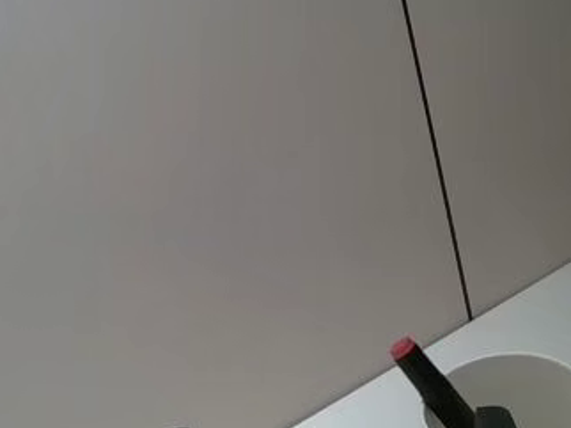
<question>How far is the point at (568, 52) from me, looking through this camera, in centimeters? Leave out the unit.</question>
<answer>61.6</answer>
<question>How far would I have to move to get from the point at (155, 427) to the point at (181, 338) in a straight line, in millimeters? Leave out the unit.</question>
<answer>68</answer>
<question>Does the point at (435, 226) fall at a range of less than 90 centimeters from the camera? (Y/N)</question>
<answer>Y</answer>
